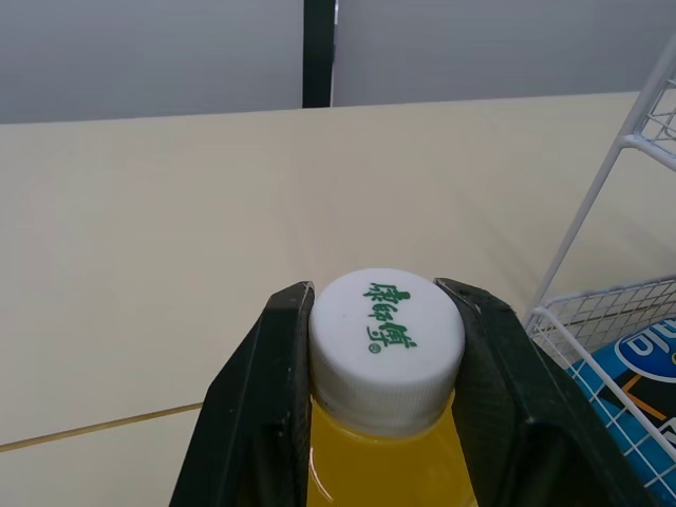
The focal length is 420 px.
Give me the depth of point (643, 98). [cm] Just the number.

14.7

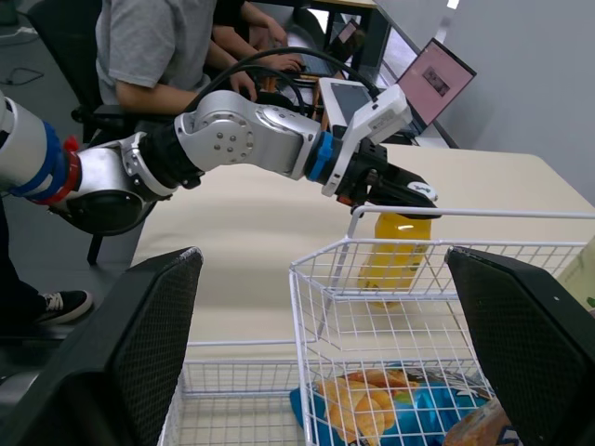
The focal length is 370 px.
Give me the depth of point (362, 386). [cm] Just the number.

29.9

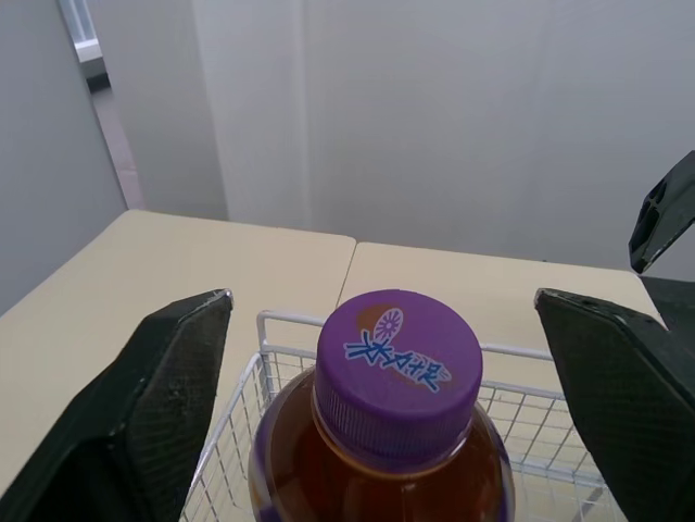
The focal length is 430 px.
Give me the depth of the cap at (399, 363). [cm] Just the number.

6.8

